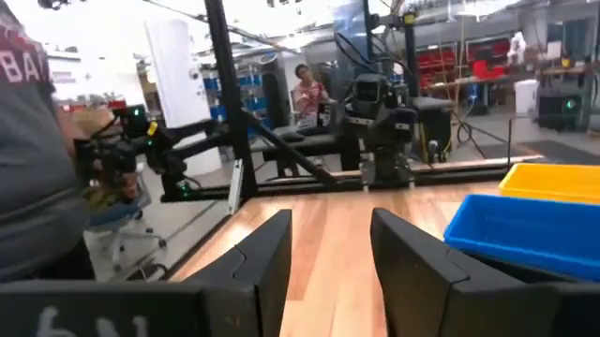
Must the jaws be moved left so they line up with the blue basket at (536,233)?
No.
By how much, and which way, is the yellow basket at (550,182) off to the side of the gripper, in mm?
Approximately 318 millimetres right.
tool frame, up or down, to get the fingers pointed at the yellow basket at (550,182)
It's down.
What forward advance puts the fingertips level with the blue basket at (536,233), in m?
0.17 metres in the pointing direction.
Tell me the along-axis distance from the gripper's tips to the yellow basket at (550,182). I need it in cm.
Close to 27 centimetres.
